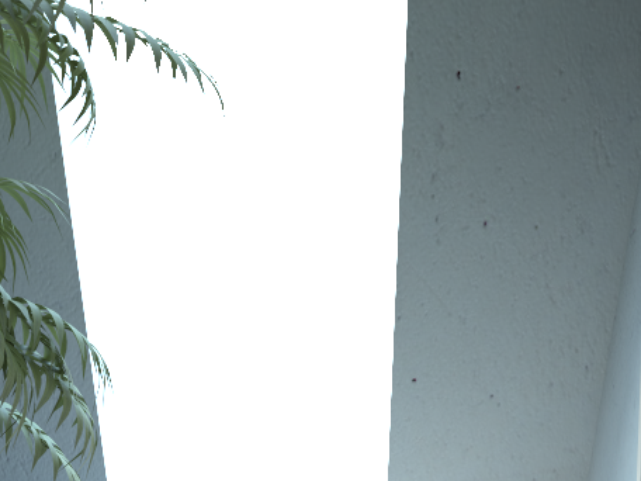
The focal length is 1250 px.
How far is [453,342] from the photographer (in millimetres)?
2635

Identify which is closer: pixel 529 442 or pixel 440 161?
pixel 440 161

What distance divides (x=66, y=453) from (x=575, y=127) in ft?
4.50

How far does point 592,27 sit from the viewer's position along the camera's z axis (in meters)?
2.26

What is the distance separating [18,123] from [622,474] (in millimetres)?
1346

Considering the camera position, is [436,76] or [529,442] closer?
[436,76]

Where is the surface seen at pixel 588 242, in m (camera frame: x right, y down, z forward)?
(0.52, 0.01, 2.49)

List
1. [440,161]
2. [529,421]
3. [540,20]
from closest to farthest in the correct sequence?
[540,20] → [440,161] → [529,421]

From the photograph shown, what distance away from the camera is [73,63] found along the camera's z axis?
1.56 meters

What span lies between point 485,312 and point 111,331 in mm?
901

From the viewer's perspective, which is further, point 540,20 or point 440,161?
point 440,161

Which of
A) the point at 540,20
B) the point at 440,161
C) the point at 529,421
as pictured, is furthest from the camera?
the point at 529,421

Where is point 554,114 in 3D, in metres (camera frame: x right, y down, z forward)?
(0.42, -0.23, 2.35)

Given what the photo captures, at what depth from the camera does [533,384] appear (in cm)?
268

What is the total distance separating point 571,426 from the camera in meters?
2.73

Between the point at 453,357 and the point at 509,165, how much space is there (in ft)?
1.52

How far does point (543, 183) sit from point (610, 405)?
19.3 inches

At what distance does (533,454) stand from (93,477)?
1.02m

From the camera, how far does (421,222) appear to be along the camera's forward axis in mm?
2490

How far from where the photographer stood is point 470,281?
101 inches

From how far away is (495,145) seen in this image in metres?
2.39

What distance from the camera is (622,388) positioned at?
8.05 feet

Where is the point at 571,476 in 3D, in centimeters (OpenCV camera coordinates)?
(56, 53, 280)
